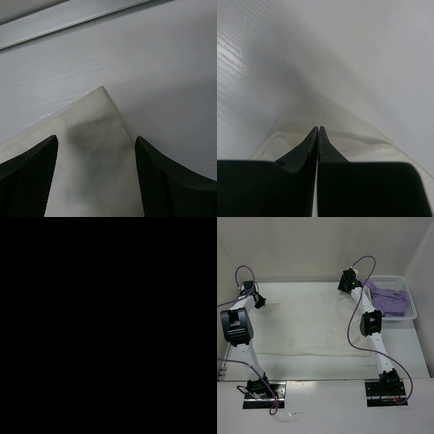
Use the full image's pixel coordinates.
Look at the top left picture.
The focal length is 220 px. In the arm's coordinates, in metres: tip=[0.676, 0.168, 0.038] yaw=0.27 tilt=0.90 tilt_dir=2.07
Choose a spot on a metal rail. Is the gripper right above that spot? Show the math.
Metal rail: at (61, 22)
Going straight down, the gripper lands at: (100, 139)
Offset right in the image ≈ -0.032 m
Offset up in the image ≈ 0.090 m
Image right, in the arm's axes = (cos(yaw), sin(yaw)) = (cos(0.27), sin(0.27)) = (0.964, 0.267)
Image up, in the arm's axes = (-sin(yaw), cos(yaw)) = (-0.267, 0.964)
Move = offset right × image right + offset up × image up = -0.032 × (0.964, 0.267) + 0.090 × (-0.267, 0.964) = (-0.055, 0.078) m
New position = tip + move = (0.676, 0.168) + (-0.055, 0.078) = (0.621, 0.246) m
Length of the move = √((-0.055)² + 0.078²) = 0.095 m
Lined up (within 0.02 m)? 0.095 ≥ 0.02, so no
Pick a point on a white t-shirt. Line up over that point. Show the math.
White t-shirt: at (88, 164)
Going straight down, the gripper lands at: (100, 139)
Offset right in the image ≈ -0.009 m
Offset up in the image ≈ -0.019 m
Image right, in the arm's axes = (cos(yaw), sin(yaw)) = (cos(0.27), sin(0.27)) = (0.964, 0.267)
Image up, in the arm's axes = (-sin(yaw), cos(yaw)) = (-0.267, 0.964)
Move = offset right × image right + offset up × image up = -0.009 × (0.964, 0.267) + (-0.019) × (-0.267, 0.964) = (-0.004, -0.021) m
New position = tip + move = (0.676, 0.168) + (-0.004, -0.021) = (0.672, 0.147) m
Length of the move = √((-0.004)² + (-0.021)²) = 0.021 m
Lined up before the move (within 0.02 m)? 0.021 ≥ 0.02, so no
